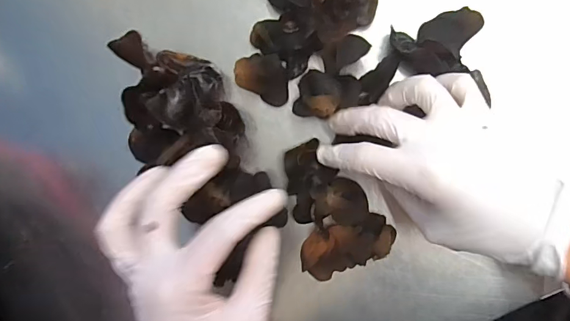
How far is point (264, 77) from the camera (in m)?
0.286
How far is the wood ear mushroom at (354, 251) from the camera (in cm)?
29.6
